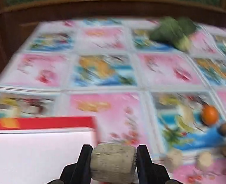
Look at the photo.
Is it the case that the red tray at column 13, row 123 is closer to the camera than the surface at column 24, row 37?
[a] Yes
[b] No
[a] Yes
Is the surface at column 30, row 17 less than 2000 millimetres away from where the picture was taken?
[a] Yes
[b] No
[a] Yes
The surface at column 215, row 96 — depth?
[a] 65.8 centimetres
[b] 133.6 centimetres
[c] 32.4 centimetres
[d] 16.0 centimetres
[c] 32.4 centimetres
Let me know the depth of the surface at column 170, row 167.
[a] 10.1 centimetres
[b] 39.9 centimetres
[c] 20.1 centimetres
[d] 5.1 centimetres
[c] 20.1 centimetres
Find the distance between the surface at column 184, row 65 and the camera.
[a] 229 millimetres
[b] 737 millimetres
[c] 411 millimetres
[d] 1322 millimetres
[c] 411 millimetres
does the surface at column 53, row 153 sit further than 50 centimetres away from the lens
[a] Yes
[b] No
[b] No
